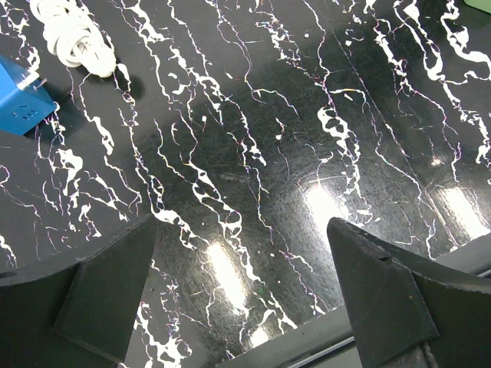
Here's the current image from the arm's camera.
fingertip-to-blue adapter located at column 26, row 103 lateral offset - left by 25 centimeters
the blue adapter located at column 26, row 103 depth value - 33 centimeters
